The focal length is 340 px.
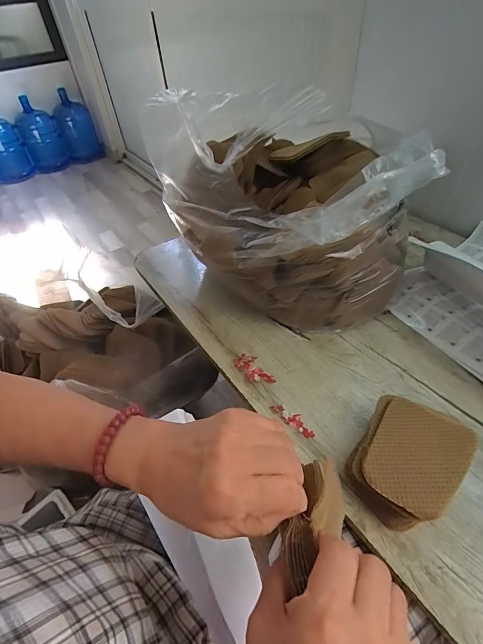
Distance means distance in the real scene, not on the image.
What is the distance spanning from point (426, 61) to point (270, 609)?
1.215 meters

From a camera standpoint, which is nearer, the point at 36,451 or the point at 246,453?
the point at 246,453

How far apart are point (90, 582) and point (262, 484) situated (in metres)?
0.121

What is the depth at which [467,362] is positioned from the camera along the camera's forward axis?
500 mm

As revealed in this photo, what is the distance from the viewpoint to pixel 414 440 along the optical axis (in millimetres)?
388

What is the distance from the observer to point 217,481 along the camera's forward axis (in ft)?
0.660

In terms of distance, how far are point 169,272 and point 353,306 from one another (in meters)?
0.385

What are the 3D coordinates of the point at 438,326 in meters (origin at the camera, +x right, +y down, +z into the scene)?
(0.320, 0.008, 0.550)

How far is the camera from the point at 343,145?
580 millimetres

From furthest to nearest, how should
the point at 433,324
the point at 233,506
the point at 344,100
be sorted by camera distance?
the point at 344,100
the point at 433,324
the point at 233,506

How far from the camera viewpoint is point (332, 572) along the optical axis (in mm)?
184

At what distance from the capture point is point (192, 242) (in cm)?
51.9

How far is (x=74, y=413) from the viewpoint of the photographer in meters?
0.279

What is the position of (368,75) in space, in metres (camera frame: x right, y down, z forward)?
(0.331, -0.645, 0.880)

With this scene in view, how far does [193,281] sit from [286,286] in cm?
24.9

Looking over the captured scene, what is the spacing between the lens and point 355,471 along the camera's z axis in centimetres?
37.9

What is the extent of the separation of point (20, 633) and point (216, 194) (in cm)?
45.5

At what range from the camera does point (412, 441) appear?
1.269ft

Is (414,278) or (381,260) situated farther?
(414,278)

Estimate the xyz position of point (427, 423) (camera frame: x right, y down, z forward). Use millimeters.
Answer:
(221, 120, 399)

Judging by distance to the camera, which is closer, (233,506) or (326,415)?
(233,506)

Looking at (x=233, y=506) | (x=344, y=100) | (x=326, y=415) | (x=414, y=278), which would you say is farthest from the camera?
(x=344, y=100)

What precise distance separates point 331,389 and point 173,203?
36.9 cm
